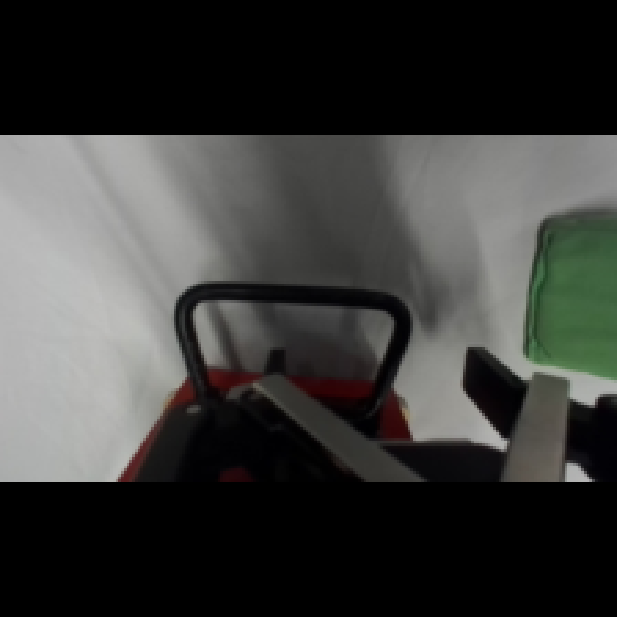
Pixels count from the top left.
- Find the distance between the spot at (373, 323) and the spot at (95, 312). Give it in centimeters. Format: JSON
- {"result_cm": 16.0}
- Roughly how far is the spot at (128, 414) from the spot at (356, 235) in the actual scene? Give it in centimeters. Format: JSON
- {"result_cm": 18.4}
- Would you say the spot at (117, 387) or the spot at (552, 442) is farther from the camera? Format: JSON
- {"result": "spot at (117, 387)"}
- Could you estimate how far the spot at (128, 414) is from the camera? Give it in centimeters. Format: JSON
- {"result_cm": 21.7}
